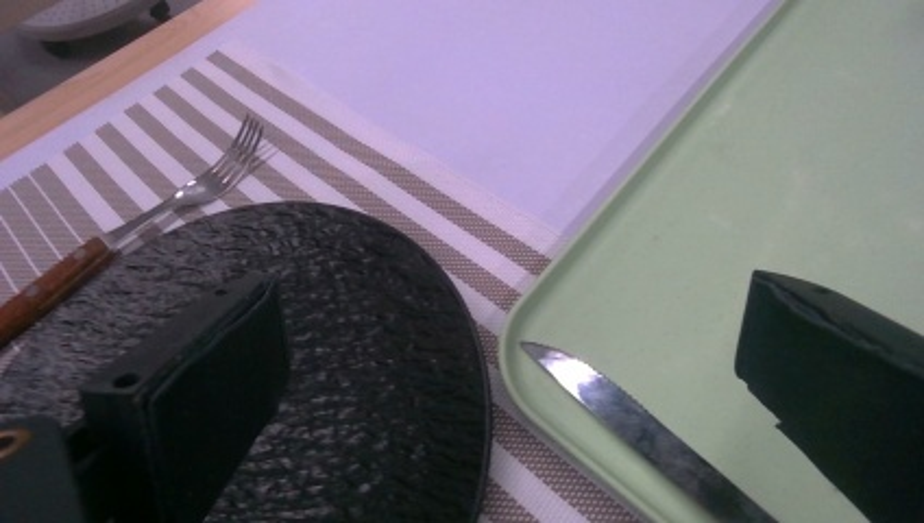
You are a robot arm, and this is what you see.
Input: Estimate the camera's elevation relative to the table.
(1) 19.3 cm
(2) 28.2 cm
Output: (1)
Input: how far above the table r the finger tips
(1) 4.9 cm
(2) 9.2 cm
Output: (2)
